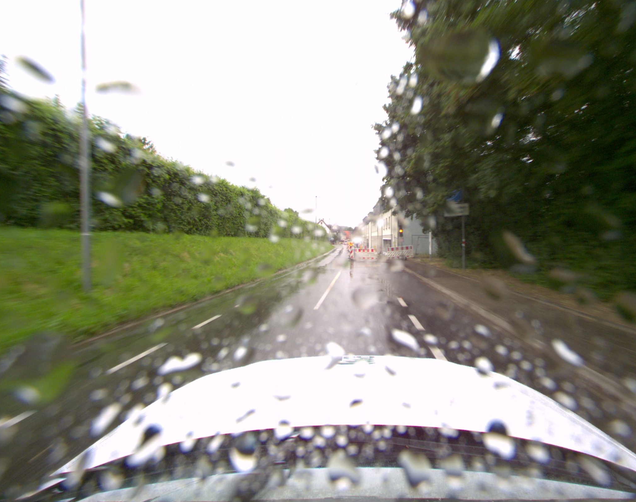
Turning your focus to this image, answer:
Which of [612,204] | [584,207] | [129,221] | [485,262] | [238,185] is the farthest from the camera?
[238,185]

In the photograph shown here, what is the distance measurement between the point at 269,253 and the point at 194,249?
884 centimetres

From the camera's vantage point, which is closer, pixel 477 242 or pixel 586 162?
pixel 586 162

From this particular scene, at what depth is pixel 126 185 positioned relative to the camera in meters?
12.1

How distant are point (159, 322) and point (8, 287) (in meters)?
2.56

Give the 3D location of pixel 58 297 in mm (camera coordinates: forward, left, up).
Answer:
(6151, 4782, -836)

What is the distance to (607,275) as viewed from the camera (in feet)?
19.2

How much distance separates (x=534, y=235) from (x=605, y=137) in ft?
16.0

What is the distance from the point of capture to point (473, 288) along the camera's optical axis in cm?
837

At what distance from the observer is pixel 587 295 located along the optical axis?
20.9 feet

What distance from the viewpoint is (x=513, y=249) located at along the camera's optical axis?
1100 centimetres

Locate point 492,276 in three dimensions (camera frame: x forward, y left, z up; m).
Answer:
(10.10, -6.14, -0.89)

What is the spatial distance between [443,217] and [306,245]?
24.4m

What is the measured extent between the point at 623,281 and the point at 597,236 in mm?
1054

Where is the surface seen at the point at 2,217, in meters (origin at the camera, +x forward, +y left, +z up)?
(8.32, 7.81, 0.86)

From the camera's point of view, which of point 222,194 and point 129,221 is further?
point 222,194

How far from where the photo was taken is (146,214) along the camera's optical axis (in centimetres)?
1317

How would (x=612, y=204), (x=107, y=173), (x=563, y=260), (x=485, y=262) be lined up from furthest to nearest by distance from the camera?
1. (x=485, y=262)
2. (x=107, y=173)
3. (x=563, y=260)
4. (x=612, y=204)

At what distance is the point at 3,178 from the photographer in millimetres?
7976

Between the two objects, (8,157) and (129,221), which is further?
(129,221)

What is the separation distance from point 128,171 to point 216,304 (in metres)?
6.37

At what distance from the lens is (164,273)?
9.41m

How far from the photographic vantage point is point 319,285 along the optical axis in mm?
10925
